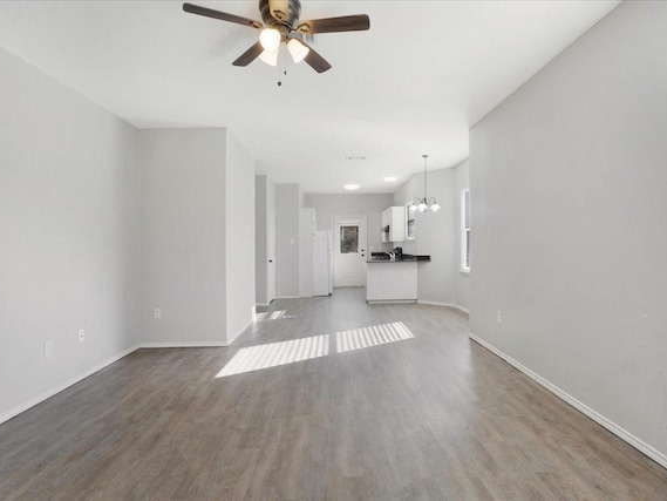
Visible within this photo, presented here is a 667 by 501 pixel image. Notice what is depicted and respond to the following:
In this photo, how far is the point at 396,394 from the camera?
108 inches

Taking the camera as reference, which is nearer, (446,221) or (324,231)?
(446,221)

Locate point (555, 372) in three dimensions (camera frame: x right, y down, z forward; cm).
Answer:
(177, 97, 272)

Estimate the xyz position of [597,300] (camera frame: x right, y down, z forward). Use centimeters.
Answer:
(177, 34, 229)

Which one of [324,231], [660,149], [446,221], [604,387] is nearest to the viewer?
[660,149]

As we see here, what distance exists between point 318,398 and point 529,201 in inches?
98.6

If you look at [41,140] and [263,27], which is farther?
[41,140]

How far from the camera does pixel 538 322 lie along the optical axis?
9.67 feet

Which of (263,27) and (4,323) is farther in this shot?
(4,323)

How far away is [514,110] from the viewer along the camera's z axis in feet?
10.8

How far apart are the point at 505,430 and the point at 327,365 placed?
1.71 m

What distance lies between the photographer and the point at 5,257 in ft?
8.18

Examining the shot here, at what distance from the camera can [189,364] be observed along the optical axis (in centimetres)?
359

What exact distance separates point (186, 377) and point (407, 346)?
7.84 ft

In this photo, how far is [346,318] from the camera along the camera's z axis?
5.72m

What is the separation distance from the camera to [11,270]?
254 centimetres

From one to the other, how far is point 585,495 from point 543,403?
105 cm

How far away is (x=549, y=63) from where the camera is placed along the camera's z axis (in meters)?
2.72

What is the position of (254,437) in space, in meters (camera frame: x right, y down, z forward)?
(-0.49, 1.17, 2.17)

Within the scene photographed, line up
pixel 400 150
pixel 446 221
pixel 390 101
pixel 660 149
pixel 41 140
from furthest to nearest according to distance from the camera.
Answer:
pixel 446 221
pixel 400 150
pixel 390 101
pixel 41 140
pixel 660 149

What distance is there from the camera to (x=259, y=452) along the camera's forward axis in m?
2.01

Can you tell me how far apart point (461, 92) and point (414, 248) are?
14.6 ft

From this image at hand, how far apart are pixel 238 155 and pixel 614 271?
169 inches
